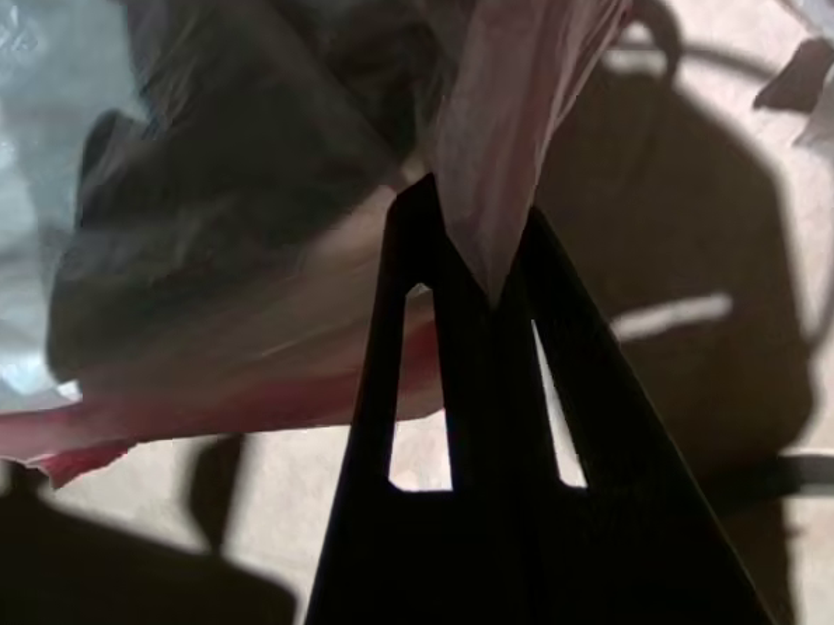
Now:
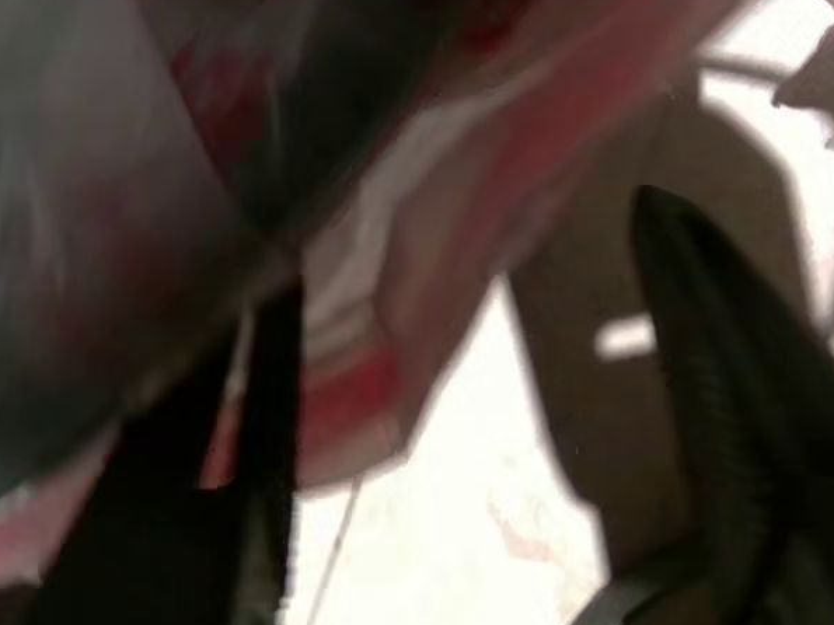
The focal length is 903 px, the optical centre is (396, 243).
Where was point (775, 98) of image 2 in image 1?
[757, 101]
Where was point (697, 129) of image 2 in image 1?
[688, 128]
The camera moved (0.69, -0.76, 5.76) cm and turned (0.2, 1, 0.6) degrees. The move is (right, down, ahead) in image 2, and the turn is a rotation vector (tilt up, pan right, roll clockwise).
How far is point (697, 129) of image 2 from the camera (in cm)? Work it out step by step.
Match in image 1: (688, 128)
Lens distortion: small
Without the rotation = (688, 128) rotated by (-0.2, -1, -0.6) degrees = (669, 129)
Parallax in x = 669 - 697 = -28 px
Pixels from centre = 669 - 396 = 273 px
Depth = (focal length · move right - pixels from centre · move ahead) / parallax = (903 · 0.69 - 273 · 5.76) / (-28) = (623.07 - 1572.48) / (-28) = -949.41 / (-28) = 33.9 cm
